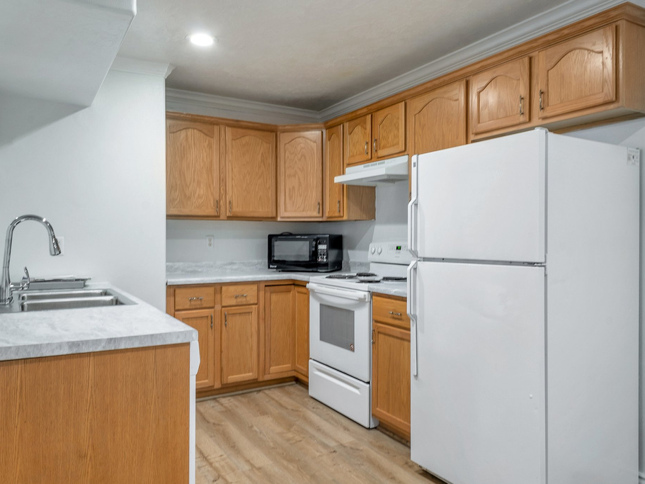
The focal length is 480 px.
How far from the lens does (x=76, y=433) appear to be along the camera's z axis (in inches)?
51.2

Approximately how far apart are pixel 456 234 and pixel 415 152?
3.47ft

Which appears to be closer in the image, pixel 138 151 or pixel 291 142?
pixel 138 151

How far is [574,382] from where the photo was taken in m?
1.92

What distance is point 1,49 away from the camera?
203 cm

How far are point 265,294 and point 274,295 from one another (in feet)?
0.24

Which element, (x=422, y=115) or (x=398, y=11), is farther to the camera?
(x=422, y=115)

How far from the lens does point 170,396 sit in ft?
4.61

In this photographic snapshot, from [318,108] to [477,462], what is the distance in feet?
11.1

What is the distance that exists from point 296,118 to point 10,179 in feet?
8.02

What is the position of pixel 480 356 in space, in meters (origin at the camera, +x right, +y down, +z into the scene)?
(0.68, 0.50, 2.08)

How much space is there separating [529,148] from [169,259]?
9.83 feet

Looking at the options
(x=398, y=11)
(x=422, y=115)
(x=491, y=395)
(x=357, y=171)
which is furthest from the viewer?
(x=357, y=171)

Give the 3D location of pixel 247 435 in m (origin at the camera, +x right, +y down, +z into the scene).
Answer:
(-0.45, 1.16, 2.92)

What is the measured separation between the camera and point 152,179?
332cm

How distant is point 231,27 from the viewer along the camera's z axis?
2.75 meters

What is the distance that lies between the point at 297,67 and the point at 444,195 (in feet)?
5.60

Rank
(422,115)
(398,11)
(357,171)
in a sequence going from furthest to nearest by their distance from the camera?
(357,171) → (422,115) → (398,11)

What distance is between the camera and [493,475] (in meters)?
2.02

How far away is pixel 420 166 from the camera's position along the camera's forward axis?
2.39 m

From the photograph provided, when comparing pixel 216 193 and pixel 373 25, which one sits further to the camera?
pixel 216 193

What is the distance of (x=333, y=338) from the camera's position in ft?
10.9

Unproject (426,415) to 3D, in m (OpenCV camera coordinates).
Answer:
(0.51, 0.85, 2.36)
